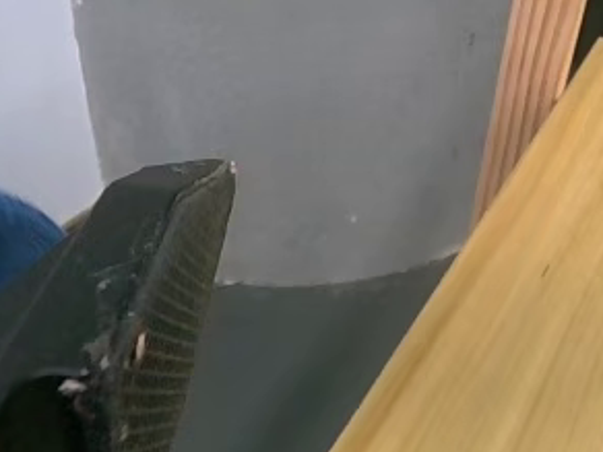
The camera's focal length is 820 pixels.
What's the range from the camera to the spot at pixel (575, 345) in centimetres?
36.2 centimeters

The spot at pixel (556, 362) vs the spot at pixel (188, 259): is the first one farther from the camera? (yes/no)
yes

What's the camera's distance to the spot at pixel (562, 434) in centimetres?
32.8 centimeters

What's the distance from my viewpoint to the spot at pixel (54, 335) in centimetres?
6.7 centimeters

